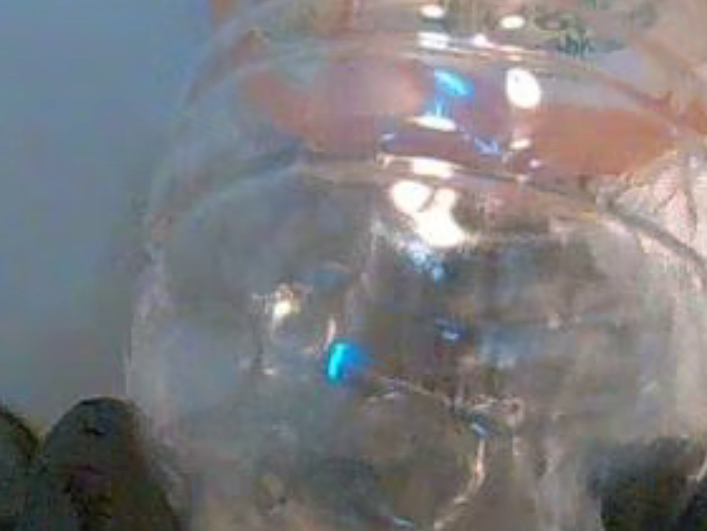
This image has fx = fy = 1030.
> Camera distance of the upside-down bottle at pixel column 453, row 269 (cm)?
7.1cm
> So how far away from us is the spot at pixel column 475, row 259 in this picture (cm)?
7.1cm
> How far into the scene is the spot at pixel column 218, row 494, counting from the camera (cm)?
7.2cm
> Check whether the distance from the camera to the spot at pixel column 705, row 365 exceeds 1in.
Yes
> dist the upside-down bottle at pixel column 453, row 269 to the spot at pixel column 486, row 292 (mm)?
3mm
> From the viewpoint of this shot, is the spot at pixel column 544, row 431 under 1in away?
No
